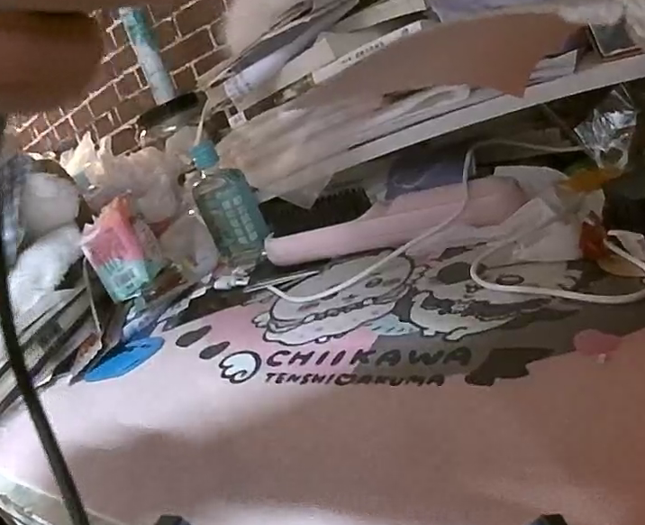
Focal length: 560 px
Pixel (42, 511) has a depth from the camera of 25.5 centimetres.
The distance between the lens and pixel (249, 173) is 47.4 centimetres.
Checking pixel (381, 196) against pixel (73, 246), the one with less depth is pixel (381, 196).
The estimated depth of pixel (188, 413) from the camera is 28.8 centimetres.
Looking at pixel (532, 276) and pixel (408, 3), the camera sits closer to pixel (532, 276).
